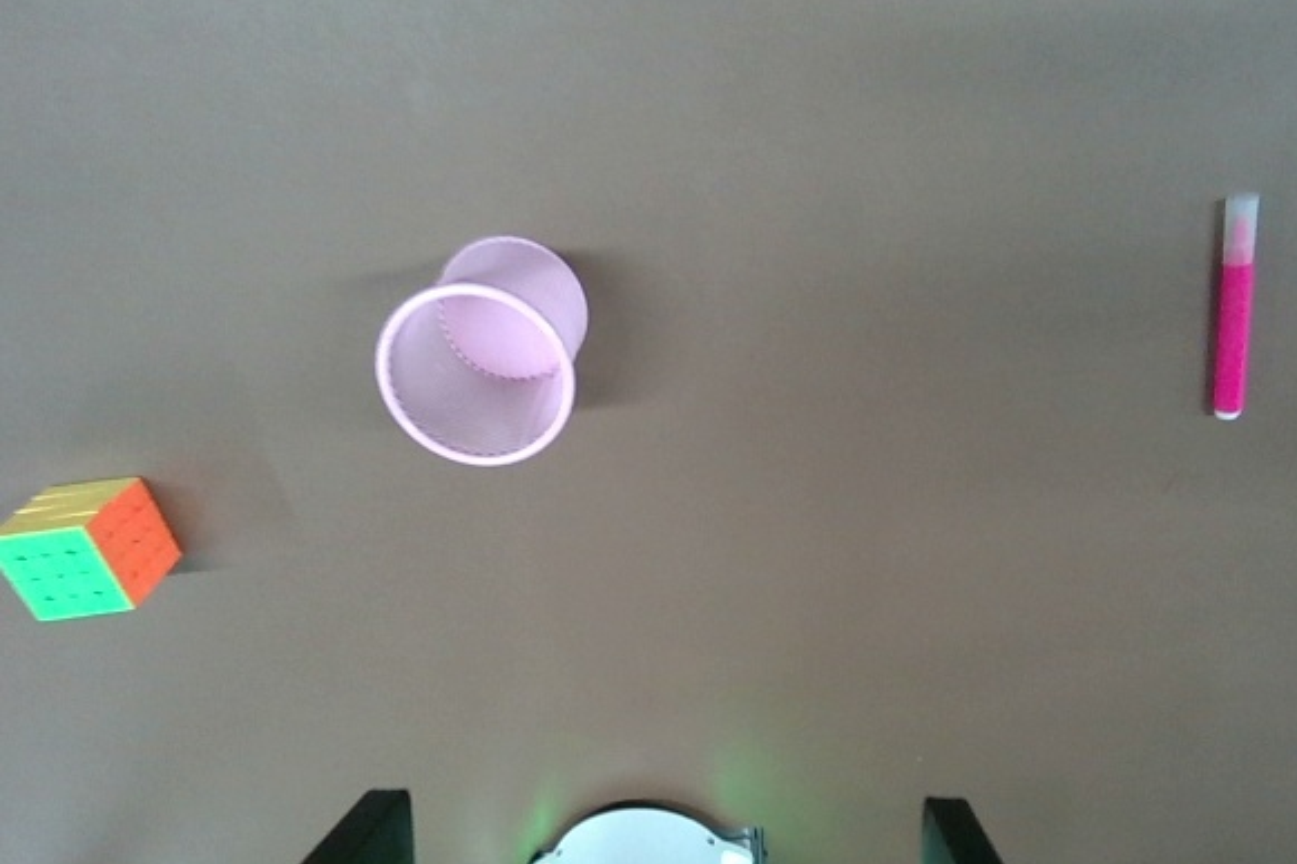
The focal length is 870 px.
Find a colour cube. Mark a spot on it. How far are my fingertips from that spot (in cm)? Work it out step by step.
Where the fingertips would meet: pixel (666, 850), depth ≈ 16.4 cm
Colour cube: pixel (92, 548), depth ≈ 49.2 cm
Ahead = object depth - fingertip depth = 49.2 - 16.4 = 32.8 cm
Right of the fingertips ≈ -35.0 cm
Down from the fingertips ≈ -4.8 cm
Total distance = √(ahead² + right² + down²) = √(32.8² + (-35.0)² + (-4.8)²) = 48.2 cm
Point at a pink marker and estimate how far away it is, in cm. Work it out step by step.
Position in the image: (1233, 309)
Edge pixels: (1227, 419), (1241, 196)
Apparent span = √((1241 - 1227)² + (419 - 196)²) = 223 px
True span ≈ 13.0 cm
Depth = focal length × true span / apparent span = 870 × 13.0 / 223 = 50.7 cm
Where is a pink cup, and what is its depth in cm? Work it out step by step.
Position in the image: (474, 380)
Edge pixels: (408, 435), (577, 279)
Apparent span = √((577 - 408)² + (435 - 279)²) = 230 px
True span ≈ 12.4 cm
Depth = focal length × true span / apparent span = 870 × 12.4 / 230 = 46.9 cm
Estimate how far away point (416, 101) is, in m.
0.43
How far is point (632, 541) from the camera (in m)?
0.57
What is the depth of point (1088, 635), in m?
0.62
